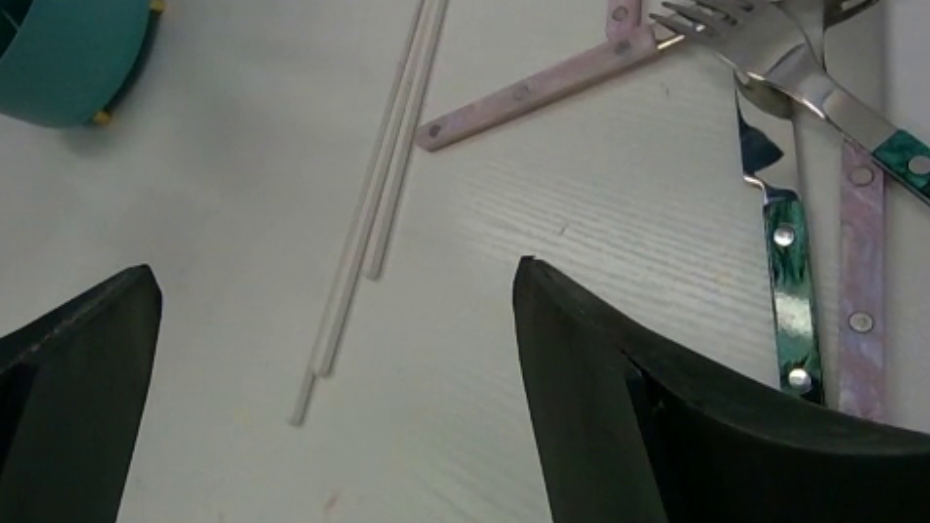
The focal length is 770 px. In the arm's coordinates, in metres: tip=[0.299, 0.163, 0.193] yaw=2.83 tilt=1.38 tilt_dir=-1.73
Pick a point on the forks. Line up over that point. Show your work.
Forks: at (757, 41)
Spot straight below the gripper: (650, 397)
Error right in the image ≈ 0.064 m
Error up in the image ≈ 0.108 m
Image right, in the arm's axes = (cos(yaw), sin(yaw)) = (cos(2.83), sin(2.83)) = (-0.952, 0.307)
Image up, in the arm's axes = (-sin(yaw), cos(yaw)) = (-0.307, -0.952)
Move = error right · image right + error up · image up = 0.064 · (-0.952, 0.307) + 0.108 · (-0.307, -0.952) = (-0.094, -0.083) m
Target = tip + move = (0.299, 0.163) + (-0.094, -0.083) = (0.205, 0.080) m
Length of the move = √((-0.094)² + (-0.083)²) = 0.125 m
Lined up already (within 0.02 m)? 0.125 ≥ 0.02, so no
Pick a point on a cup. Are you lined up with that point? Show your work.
Cup: at (49, 16)
Spot straight below the gripper: (650, 397)
Error right in the image ≈ -0.291 m
Error up in the image ≈ 0.248 m
Image right, in the arm's axes = (cos(yaw), sin(yaw)) = (cos(2.83), sin(2.83)) = (-0.952, 0.307)
Image up, in the arm's axes = (-sin(yaw), cos(yaw)) = (-0.307, -0.952)
Move = error right · image right + error up · image up = -0.291 · (-0.952, 0.307) + 0.248 · (-0.307, -0.952) = (0.201, -0.325) m
Target = tip + move = (0.299, 0.163) + (0.201, -0.325) = (0.500, -0.162) m
Length of the move = √(0.201² + (-0.325)²) = 0.382 m
Lined up (within 0.02 m)? 0.382 ≥ 0.02, so no
